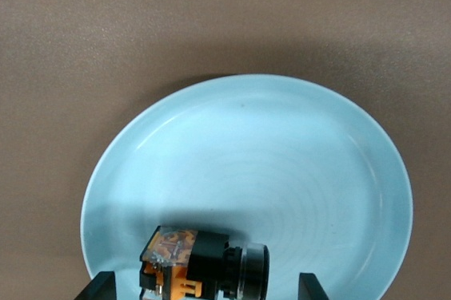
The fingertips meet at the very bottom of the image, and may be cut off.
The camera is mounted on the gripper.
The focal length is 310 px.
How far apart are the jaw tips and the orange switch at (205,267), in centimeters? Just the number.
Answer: 1.3
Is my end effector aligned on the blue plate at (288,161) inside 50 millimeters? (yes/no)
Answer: No.
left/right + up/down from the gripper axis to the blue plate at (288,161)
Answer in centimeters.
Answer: 4.6 to the right, 6.7 up
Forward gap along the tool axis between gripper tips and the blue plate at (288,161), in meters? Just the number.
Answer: 0.019
